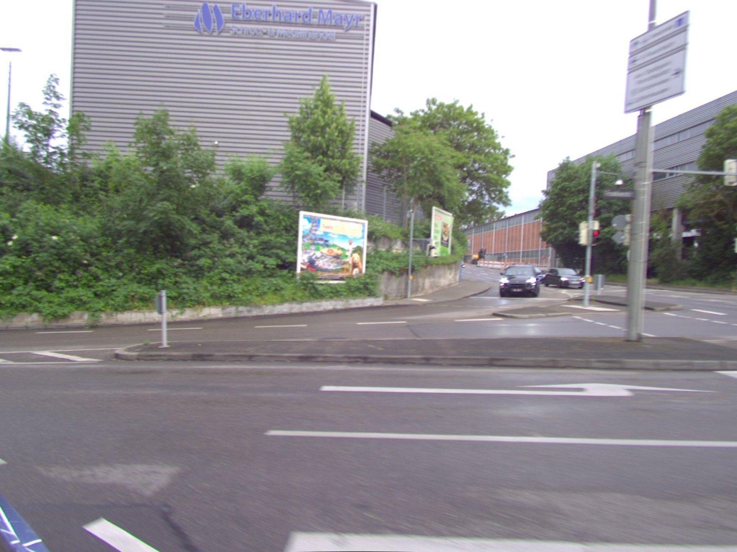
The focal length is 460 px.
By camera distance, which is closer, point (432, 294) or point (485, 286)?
point (432, 294)

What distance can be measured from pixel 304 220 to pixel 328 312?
3.74 meters

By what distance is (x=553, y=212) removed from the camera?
59907 millimetres

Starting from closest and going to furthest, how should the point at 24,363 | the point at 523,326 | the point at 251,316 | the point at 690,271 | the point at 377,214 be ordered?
the point at 24,363, the point at 523,326, the point at 251,316, the point at 377,214, the point at 690,271

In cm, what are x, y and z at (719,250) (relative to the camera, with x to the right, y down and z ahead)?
(2849, -199, 3790)

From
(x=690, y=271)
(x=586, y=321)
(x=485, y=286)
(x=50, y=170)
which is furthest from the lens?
(x=690, y=271)

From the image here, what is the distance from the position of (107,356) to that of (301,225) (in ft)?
34.2

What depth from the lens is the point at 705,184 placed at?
3935 centimetres

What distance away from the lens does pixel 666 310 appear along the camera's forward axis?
16.5m

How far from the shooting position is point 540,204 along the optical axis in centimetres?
5972

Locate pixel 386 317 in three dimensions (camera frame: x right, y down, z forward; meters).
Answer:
(0.65, 1.47, 16.89)

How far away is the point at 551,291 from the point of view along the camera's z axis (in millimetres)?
31766

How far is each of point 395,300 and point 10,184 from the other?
1750 centimetres

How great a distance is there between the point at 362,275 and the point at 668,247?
36.3 metres

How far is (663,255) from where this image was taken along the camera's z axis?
140ft

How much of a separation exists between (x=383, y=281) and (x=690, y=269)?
120 ft

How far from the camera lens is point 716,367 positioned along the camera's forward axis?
710 centimetres

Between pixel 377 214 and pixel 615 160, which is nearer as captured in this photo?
pixel 615 160

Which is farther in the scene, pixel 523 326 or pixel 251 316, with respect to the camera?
pixel 251 316

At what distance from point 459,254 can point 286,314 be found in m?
17.6

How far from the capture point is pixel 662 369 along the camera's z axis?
715cm

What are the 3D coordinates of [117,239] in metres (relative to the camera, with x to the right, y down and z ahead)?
(-9.46, -1.33, 17.13)

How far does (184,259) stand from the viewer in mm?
17297
